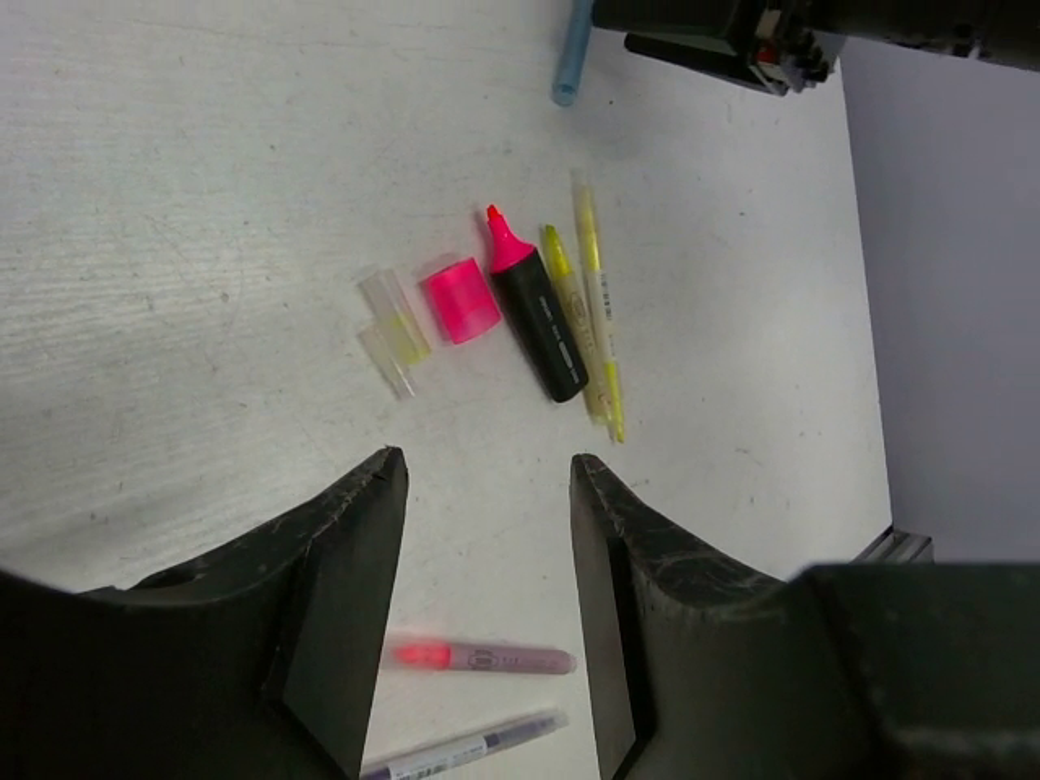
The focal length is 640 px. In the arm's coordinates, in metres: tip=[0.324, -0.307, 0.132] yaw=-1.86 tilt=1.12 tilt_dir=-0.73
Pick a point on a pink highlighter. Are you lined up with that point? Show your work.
Pink highlighter: pixel (522, 283)
Going straight down, the gripper lands at: (289, 455)
Gap right in the picture ≈ 0.098 m
Gap up in the picture ≈ 0.077 m
Picture right, in the arm's axes = (cos(yaw), sin(yaw)) = (cos(-1.86), sin(-1.86)) = (-0.285, -0.958)
Picture up, in the arm's axes = (-sin(yaw), cos(yaw)) = (0.958, -0.285)
Move = gap right · picture right + gap up · picture up = 0.098 · (-0.285, -0.958) + 0.077 · (0.958, -0.285) = (0.046, -0.116) m
Goal = tip + move = (0.324, -0.307) + (0.046, -0.116) = (0.370, -0.423) m
Distance to move = √(0.046² + (-0.116)²) = 0.125 m
Lined up (within 0.02 m)? 0.125 ≥ 0.02, so no
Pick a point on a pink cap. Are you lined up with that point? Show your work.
Pink cap: pixel (463, 304)
Going straight down, the gripper lands at: (289, 455)
Gap right in the picture ≈ 0.068 m
Gap up in the picture ≈ 0.063 m
Picture right, in the arm's axes = (cos(yaw), sin(yaw)) = (cos(-1.86), sin(-1.86)) = (-0.285, -0.958)
Picture up, in the arm's axes = (-sin(yaw), cos(yaw)) = (0.958, -0.285)
Move = gap right · picture right + gap up · picture up = 0.068 · (-0.285, -0.958) + 0.063 · (0.958, -0.285) = (0.041, -0.083) m
Goal = tip + move = (0.324, -0.307) + (0.041, -0.083) = (0.365, -0.390) m
Distance to move = √(0.041² + (-0.083)²) = 0.093 m
Lined up (within 0.02 m)? 0.093 ≥ 0.02, so no
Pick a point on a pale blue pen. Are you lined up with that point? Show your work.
Pale blue pen: pixel (572, 60)
Going straight down, the gripper lands at: (289, 455)
Gap right in the picture ≈ 0.134 m
Gap up in the picture ≈ 0.197 m
Picture right, in the arm's axes = (cos(yaw), sin(yaw)) = (cos(-1.86), sin(-1.86)) = (-0.285, -0.958)
Picture up, in the arm's axes = (-sin(yaw), cos(yaw)) = (0.958, -0.285)
Move = gap right · picture right + gap up · picture up = 0.134 · (-0.285, -0.958) + 0.197 · (0.958, -0.285) = (0.151, -0.185) m
Goal = tip + move = (0.324, -0.307) + (0.151, -0.185) = (0.475, -0.492) m
Distance to move = √(0.151² + (-0.185)²) = 0.239 m
Lined up (within 0.02 m)? 0.239 ≥ 0.02, so no
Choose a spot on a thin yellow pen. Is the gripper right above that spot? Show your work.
Thin yellow pen: pixel (597, 288)
Going straight down, the gripper lands at: (289, 455)
Gap right in the picture ≈ 0.155 m
Gap up in the picture ≈ 0.084 m
Picture right, in the arm's axes = (cos(yaw), sin(yaw)) = (cos(-1.86), sin(-1.86)) = (-0.285, -0.958)
Picture up, in the arm's axes = (-sin(yaw), cos(yaw)) = (0.958, -0.285)
Move = gap right · picture right + gap up · picture up = 0.155 · (-0.285, -0.958) + 0.084 · (0.958, -0.285) = (0.036, -0.172) m
Goal = tip + move = (0.324, -0.307) + (0.036, -0.172) = (0.360, -0.479) m
Distance to move = √(0.036² + (-0.172)²) = 0.176 m
Lined up (within 0.02 m)? 0.176 ≥ 0.02, so no
